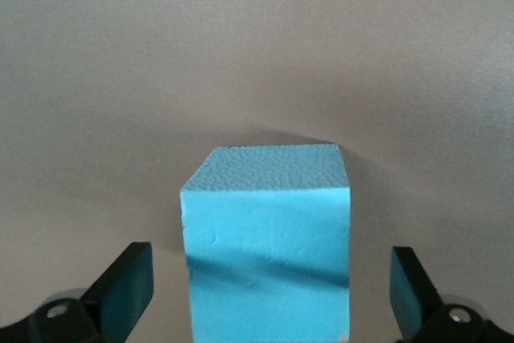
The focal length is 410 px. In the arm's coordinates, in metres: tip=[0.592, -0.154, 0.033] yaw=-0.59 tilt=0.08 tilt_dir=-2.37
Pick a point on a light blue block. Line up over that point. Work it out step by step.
Light blue block: pixel (269, 251)
Spot straight below the gripper: (271, 266)
Gap right in the picture ≈ 0.001 m
Gap up in the picture ≈ 0.018 m
Picture right, in the arm's axes = (cos(yaw), sin(yaw)) = (cos(-0.59), sin(-0.59)) = (0.831, -0.556)
Picture up, in the arm's axes = (-sin(yaw), cos(yaw)) = (0.556, 0.831)
Move = gap right · picture right + gap up · picture up = 0.001 · (0.831, -0.556) + 0.018 · (0.556, 0.831) = (0.011, 0.014) m
Target = tip + move = (0.592, -0.154) + (0.011, 0.014) = (0.603, -0.140) m
Length of the move = √(0.011² + 0.014²) = 0.018 m
Lined up before moving (within 0.02 m)? 0.018 < 0.02, so yes
